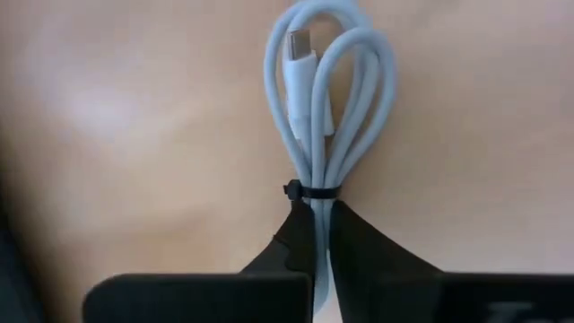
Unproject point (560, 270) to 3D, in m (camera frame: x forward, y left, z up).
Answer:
(0.111, -0.105, -0.041)

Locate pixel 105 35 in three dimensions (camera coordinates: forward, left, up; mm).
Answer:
(124, 80, 56)

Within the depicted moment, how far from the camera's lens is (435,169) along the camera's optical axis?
0.111 meters

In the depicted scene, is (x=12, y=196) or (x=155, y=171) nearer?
(x=155, y=171)

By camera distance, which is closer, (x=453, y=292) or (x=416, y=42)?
(x=453, y=292)

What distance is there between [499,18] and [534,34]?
12 millimetres

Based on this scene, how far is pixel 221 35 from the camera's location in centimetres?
11.4

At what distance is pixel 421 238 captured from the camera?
0.118 m

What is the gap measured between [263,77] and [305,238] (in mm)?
69

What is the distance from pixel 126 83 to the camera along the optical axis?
5.04 inches

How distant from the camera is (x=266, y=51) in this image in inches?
4.30

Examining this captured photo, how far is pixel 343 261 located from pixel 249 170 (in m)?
0.067

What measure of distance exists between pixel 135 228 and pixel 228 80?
0.089 meters

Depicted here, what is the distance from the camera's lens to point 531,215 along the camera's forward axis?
0.108 metres

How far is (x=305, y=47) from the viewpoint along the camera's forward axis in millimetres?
100

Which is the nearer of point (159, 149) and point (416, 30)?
point (416, 30)

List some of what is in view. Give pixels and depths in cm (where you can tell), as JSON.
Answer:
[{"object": "thin black tie", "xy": [308, 190]}, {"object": "pale grey looped USB-C cable", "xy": [327, 99]}, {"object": "plug", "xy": [300, 45], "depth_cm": 9.9}]

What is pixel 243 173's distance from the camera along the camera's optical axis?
0.415ft
